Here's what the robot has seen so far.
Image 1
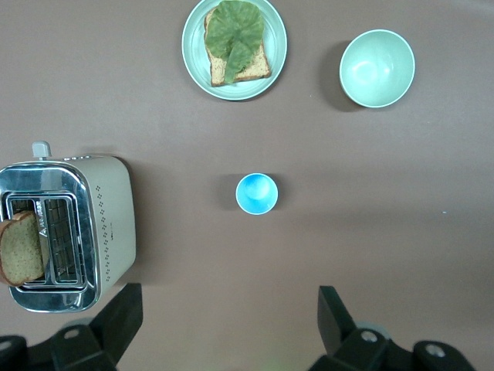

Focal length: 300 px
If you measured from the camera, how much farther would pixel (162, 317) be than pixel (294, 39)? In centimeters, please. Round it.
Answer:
11cm, approximately.
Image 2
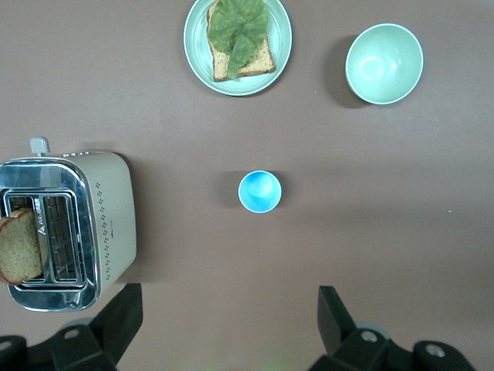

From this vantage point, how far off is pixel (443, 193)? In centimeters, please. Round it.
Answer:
Estimated at 62cm.
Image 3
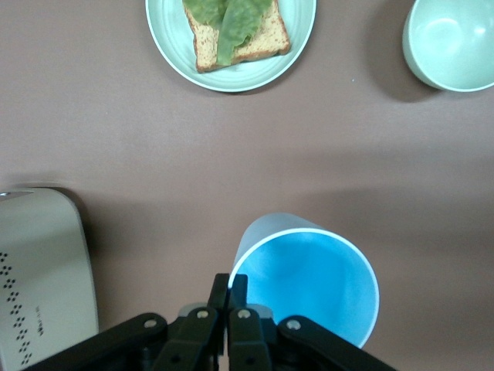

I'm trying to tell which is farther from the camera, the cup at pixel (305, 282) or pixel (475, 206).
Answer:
Pixel (475, 206), I'd say.
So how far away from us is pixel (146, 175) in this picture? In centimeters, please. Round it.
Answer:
I'd say 41cm.
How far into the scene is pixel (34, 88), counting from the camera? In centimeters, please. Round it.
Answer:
I'd say 39cm.
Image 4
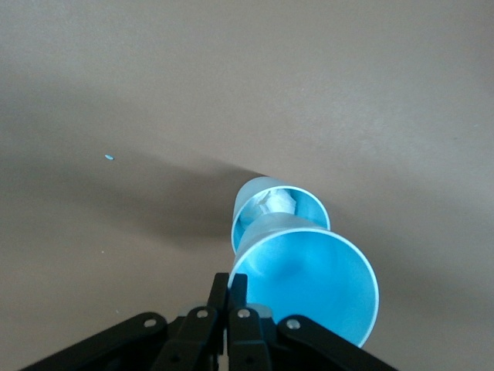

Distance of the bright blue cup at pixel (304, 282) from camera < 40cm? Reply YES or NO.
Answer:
YES
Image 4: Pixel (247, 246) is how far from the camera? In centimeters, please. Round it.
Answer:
The camera is 15cm from pixel (247, 246).
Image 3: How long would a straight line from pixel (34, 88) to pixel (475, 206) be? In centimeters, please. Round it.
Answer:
Estimated: 61cm.
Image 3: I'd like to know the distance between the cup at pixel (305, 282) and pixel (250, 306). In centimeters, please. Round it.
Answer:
Straight line: 9cm.
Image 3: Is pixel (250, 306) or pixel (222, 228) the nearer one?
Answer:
Pixel (250, 306) is nearer.
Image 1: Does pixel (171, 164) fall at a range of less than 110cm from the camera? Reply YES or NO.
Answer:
YES
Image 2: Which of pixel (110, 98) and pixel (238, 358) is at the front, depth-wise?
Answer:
Pixel (110, 98) is nearer the lens.
